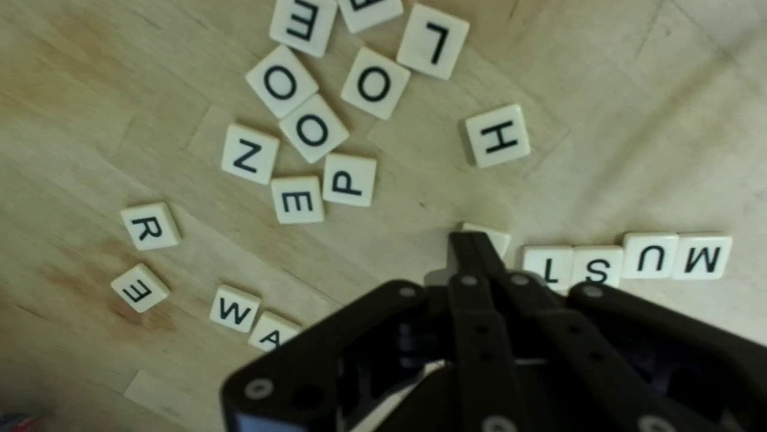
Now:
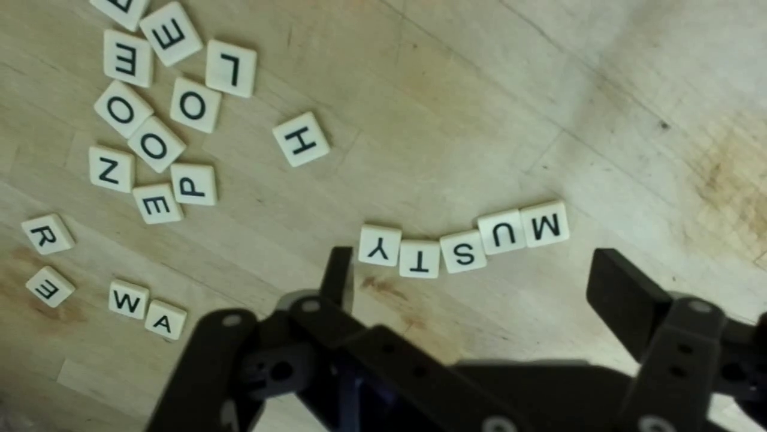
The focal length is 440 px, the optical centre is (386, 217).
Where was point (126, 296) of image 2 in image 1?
[234, 305]
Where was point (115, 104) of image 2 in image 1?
[275, 75]
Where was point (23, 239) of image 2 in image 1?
[118, 230]
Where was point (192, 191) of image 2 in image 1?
[346, 187]
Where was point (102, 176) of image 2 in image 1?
[237, 162]
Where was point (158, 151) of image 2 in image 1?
[316, 137]
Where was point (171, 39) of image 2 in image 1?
[367, 0]
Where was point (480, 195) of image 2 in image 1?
[693, 217]
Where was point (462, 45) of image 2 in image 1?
[727, 37]
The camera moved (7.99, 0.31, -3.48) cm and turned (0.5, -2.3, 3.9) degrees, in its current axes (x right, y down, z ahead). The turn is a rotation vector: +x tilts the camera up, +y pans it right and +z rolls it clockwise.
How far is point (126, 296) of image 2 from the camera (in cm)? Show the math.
Same point in image 1: (234, 305)
Lens distortion: small
With the camera's turn undone = (234, 305) rotated by (-0.5, 2.3, -3.9) degrees = (260, 317)
Parallax in x = 260 - 126 = 134 px
Pixels from centre = 260 - 386 = -126 px
Depth = (focal length · move right - pixels from centre · move ahead) / parallax = (440 · 7.99 - (-126) · (-3.48)) / 134 = (3515.6 - 438.48) / 134 = 3077.12 / 134 = 23.0 cm
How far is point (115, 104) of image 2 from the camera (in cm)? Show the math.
Same point in image 1: (275, 75)
Lens distortion: small
With the camera's turn undone = (275, 75) rotated by (-0.5, 2.3, -3.9) degrees = (285, 88)
Parallax in x = 285 - 115 = 170 px
Pixels from centre = 285 - 386 = -101 px
Depth = (focal length · move right - pixels from centre · move ahead) / parallax = (440 · 7.99 - (-101) · (-3.48)) / 170 = (3515.6 - 351.48) / 170 = 3164.12 / 170 = 18.6 cm
